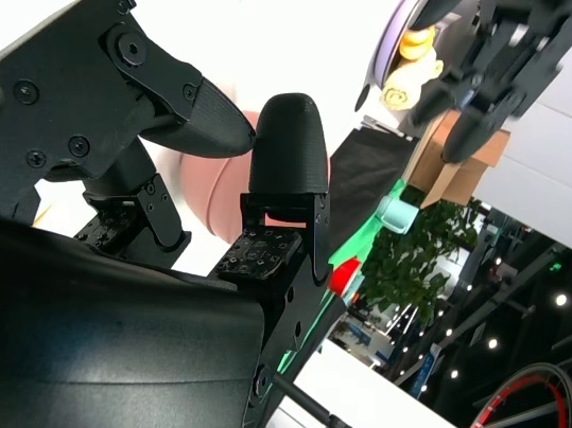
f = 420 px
In this picture, how far from the camera is point (503, 170)?

2.29 meters

Would you say point (490, 162) sits under 3.4 meters away from the camera? Write 1 for yes and 0 for no.

1

If you stretched a string from point (495, 74) straight to point (472, 183), how long would it be?

2.05 meters

Estimate the camera's range to point (466, 223).

4.02 meters

Between point (374, 404) and point (503, 170), what's the distance?

1.41 meters

Going by depth from the camera, is point (432, 219) the nearer one relative to point (374, 404)? Write 1 for yes and 0 for no.

0

